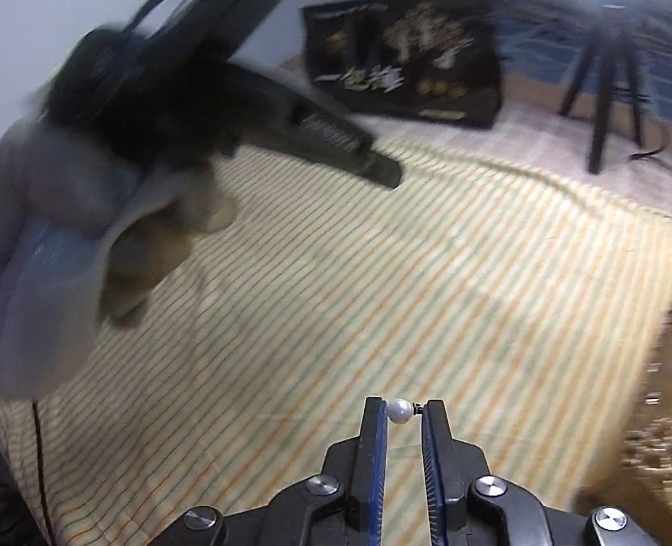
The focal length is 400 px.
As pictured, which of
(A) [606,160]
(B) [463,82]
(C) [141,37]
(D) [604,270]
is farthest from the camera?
(B) [463,82]

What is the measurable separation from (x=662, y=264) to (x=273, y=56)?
682mm

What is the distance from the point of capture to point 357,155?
0.149 meters

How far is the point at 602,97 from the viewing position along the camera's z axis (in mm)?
296

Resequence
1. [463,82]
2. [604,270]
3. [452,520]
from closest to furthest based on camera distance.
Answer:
[452,520]
[604,270]
[463,82]

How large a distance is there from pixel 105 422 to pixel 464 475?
0.266 meters

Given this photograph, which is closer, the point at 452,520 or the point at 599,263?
the point at 452,520

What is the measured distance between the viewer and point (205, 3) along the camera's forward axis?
9.6 centimetres

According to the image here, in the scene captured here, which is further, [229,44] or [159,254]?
[159,254]

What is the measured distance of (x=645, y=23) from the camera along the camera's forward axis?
0.640 meters

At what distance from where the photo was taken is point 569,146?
13.91 inches

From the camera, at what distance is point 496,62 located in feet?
1.151

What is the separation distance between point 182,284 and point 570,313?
0.293 meters

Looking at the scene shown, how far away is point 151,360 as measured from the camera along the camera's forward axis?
10.59 inches

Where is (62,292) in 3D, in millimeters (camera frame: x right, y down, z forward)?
(-96, 4, 113)

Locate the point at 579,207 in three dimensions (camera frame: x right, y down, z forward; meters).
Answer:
(0.197, -0.058, 0.279)

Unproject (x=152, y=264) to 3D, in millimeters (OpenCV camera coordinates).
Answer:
(-69, -4, 138)

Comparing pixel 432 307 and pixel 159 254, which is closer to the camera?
pixel 159 254

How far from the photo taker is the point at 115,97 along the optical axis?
0.094m

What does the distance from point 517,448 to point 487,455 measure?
0.017 metres

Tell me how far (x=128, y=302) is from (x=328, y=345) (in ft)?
0.436

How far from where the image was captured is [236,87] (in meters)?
0.108

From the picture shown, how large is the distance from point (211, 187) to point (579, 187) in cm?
29.9
